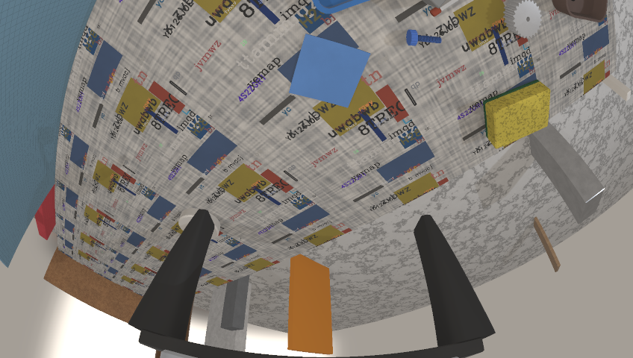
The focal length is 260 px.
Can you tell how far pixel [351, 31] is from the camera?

Pixel [351, 31] sits about 25 cm away.

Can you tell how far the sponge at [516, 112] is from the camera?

The sponge at [516, 112] sits about 28 cm away.

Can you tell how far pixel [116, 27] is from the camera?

Pixel [116, 27] sits about 22 cm away.

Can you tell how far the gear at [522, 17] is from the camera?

The gear at [522, 17] sits about 20 cm away.

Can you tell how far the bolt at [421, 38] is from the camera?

The bolt at [421, 38] sits about 24 cm away.

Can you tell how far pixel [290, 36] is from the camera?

Pixel [290, 36] sits about 26 cm away.

